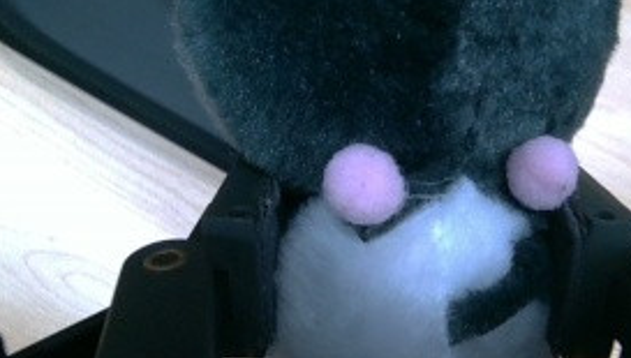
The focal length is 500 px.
**Question:** Tell me the distance between the surface at (290, 172) and the plush toy near (401, 75). Measure in millimeters. Number only. Write 'NOT_FOUND' for anything that's not in the picture.
**Answer:** 24

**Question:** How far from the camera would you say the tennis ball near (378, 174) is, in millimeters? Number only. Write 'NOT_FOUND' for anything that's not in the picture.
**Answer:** NOT_FOUND

